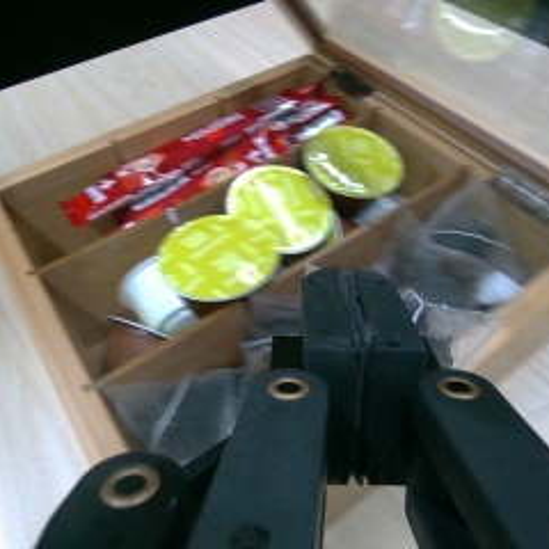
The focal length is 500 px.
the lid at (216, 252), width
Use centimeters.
That'd be about 5.1 cm.
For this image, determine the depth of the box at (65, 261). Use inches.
8.9 in from the camera.
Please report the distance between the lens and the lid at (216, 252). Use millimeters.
About 217 mm from the camera.
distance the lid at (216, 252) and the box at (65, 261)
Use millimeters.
Somewhere around 71 mm.
